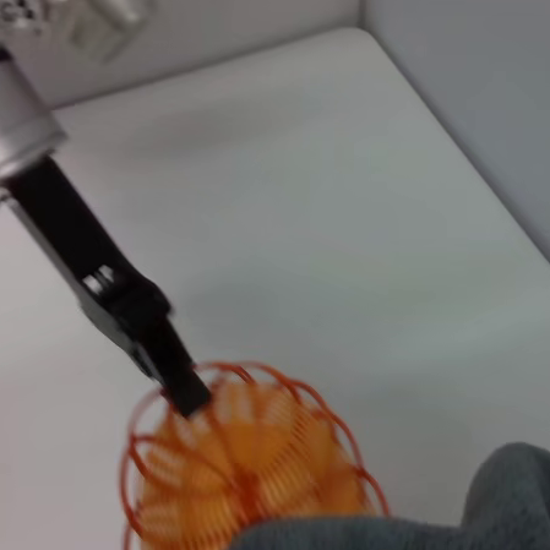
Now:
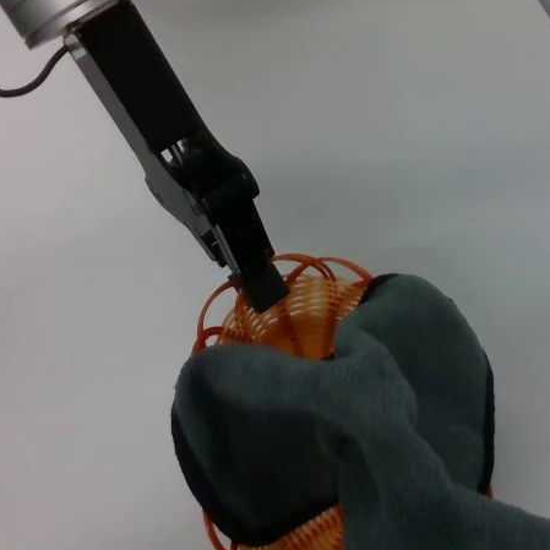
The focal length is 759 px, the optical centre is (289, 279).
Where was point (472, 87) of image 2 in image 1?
[385, 200]
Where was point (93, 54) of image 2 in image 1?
[22, 202]
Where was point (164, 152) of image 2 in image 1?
[89, 280]
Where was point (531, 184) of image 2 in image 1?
[444, 283]
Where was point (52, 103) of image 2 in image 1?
[1, 237]
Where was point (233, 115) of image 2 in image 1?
[170, 238]
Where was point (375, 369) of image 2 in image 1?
moved
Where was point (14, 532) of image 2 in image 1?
out of view
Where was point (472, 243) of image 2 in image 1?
[395, 339]
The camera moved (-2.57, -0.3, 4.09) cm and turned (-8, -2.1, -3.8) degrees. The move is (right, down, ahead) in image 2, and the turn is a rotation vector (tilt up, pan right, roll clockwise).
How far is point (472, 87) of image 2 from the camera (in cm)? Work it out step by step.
Match in image 1: (385, 200)
Lens distortion: small
Without the rotation = (385, 200) rotated by (8, 2.1, 3.8) degrees = (425, 98)
Parallax in x = 425 − 472 = -47 px
Pixels from centre = 425 − 289 = 136 px
Depth = (focal length × move right − pixels from centre × move ahead) ÷ parallax = (759 × (-2.57) − 136 × 4.09) ÷ (-47) = (-1950.63 − 556.24) ÷ (-47) = -2506.87 ÷ (-47) = 53.3 cm
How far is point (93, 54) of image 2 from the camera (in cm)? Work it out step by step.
Match in image 1: (22, 202)
Lens distortion: small
Without the rotation = (22, 202) rotated by (8, 2.1, 3.8) degrees = (56, 77)
Parallax in x = 56 − 93 = -37 px
Pixels from centre = 56 − 289 = -233 px
Depth = (focal length × move right − pixels from centre × move ahead) ÷ parallax = (759 × (-2.57) − (-233) × 4.09) ÷ (-37) = (-1950.63 − (-952.97)) ÷ (-37) = -997.66 ÷ (-37) = 27.0 cm
